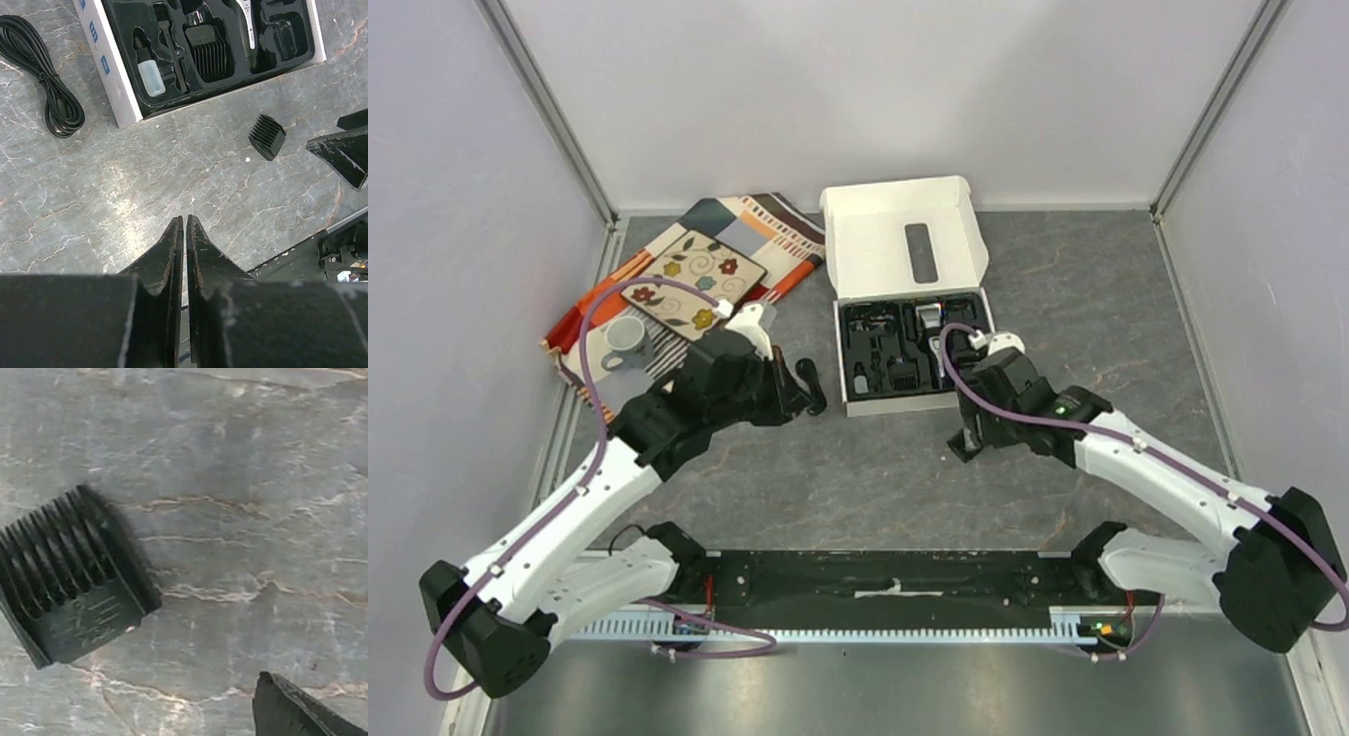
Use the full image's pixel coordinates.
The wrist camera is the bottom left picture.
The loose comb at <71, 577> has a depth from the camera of 21 cm.
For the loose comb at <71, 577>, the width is 5 cm.
